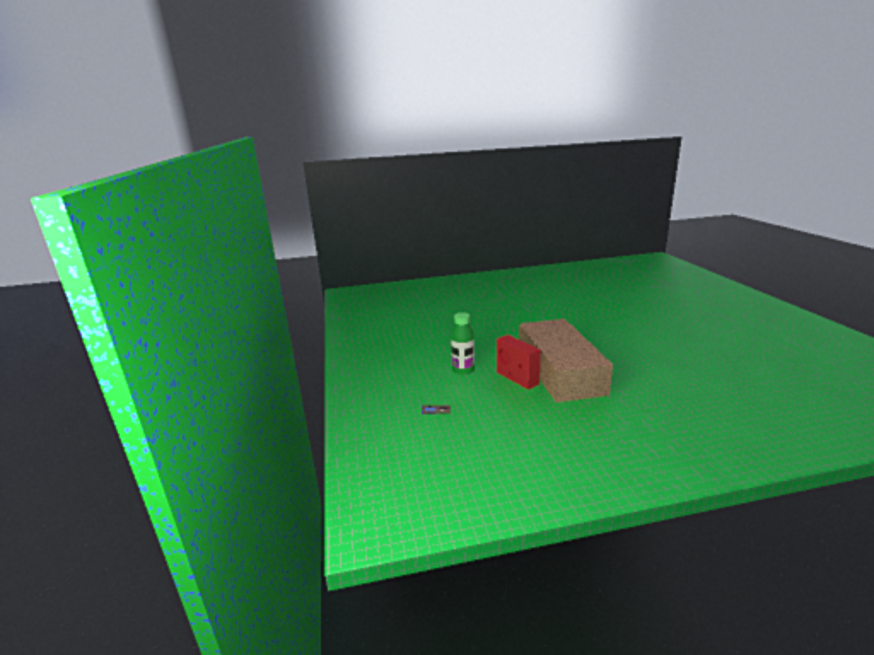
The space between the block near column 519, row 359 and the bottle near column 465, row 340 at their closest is 4.6 cm.
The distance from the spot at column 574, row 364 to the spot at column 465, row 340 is 21.4 cm.
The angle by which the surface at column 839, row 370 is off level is 0°.
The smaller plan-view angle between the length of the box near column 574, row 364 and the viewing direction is 8°.
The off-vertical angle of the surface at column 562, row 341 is 90°.
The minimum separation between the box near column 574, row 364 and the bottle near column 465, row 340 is 11.3 cm.
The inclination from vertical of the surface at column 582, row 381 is 0°.
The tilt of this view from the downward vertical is 66°.
